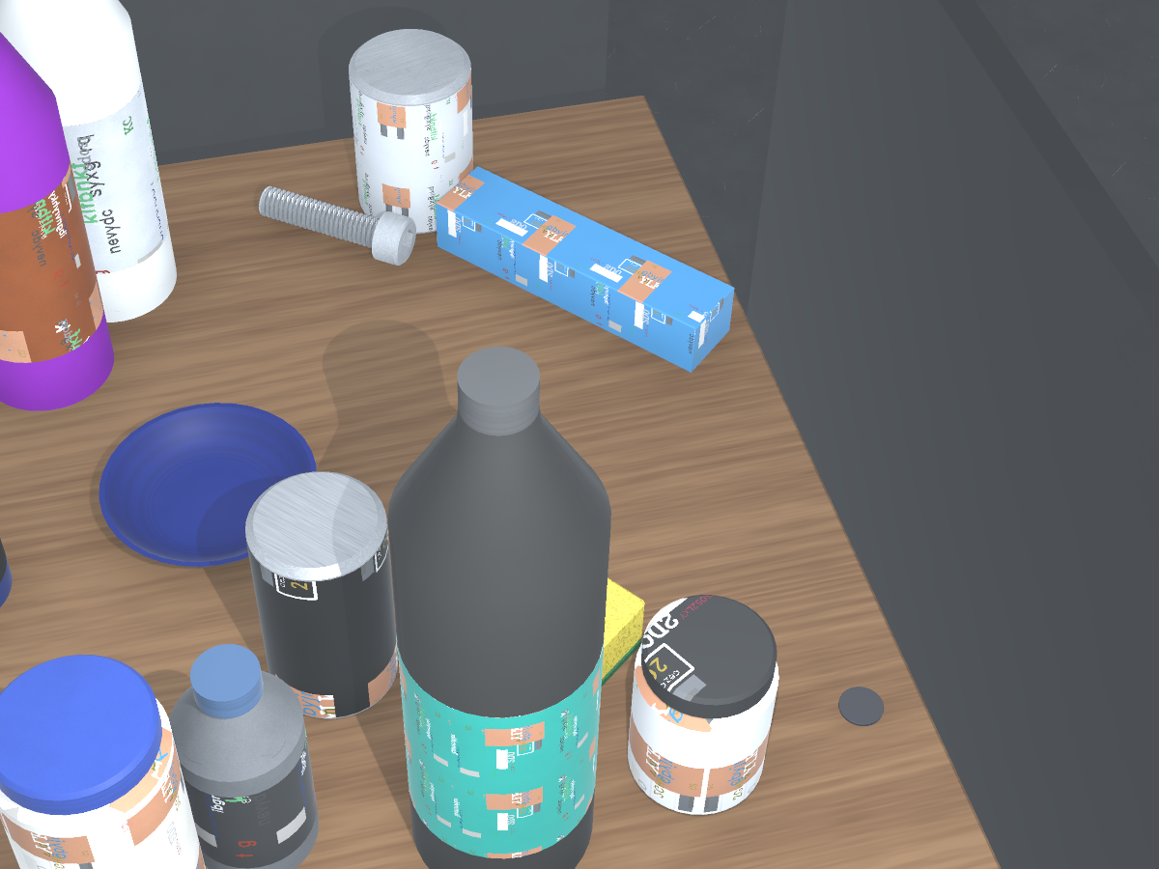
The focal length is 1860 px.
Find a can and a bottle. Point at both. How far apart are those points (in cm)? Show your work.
Can: at (410, 123), depth ≈ 111.6 cm
Bottle: at (245, 763), depth ≈ 81.1 cm
Offset in the image plane ≈ 33.3 cm
Depth offset = 111.6 − 81.1 = 30.5 cm
Total distance = √(offset in the image plane² + depth offset²) = √(33.3² + 30.5²) = 45.2 cm
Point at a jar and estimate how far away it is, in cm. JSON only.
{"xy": [92, 770], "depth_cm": 74.4}
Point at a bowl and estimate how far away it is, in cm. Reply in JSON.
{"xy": [197, 481], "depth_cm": 104.0}
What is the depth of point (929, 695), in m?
1.245
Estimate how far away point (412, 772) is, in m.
0.839
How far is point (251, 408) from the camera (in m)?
1.053
